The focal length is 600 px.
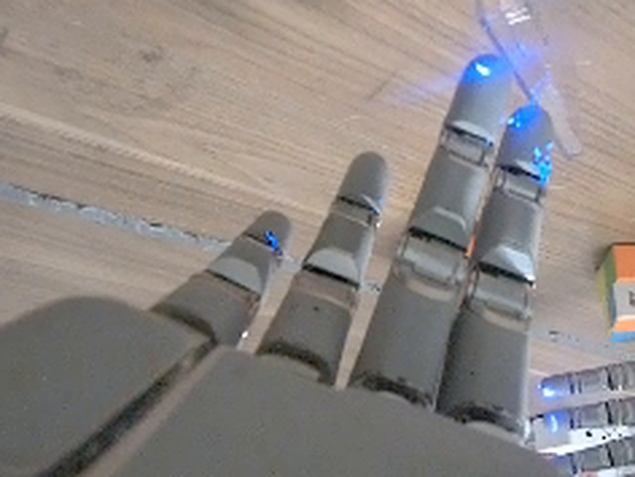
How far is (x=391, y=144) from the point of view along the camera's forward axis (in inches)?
12.44

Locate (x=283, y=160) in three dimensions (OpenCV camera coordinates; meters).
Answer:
(-0.015, -0.039, 0.338)

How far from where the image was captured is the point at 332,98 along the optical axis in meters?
0.290

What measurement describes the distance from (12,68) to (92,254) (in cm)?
17.8

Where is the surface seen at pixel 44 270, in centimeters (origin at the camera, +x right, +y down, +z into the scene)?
(-19.0, 2.2, 48.6)

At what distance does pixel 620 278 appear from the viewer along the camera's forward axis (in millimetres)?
377

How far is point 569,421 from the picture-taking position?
1.383 feet

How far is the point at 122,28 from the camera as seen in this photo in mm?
268

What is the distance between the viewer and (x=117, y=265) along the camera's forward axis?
470mm

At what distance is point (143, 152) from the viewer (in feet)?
1.127

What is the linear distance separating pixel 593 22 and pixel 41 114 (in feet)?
0.854

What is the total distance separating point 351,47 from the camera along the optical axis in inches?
10.28

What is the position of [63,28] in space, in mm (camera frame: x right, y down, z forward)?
(-99, -79, 272)

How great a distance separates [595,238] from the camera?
0.384 m
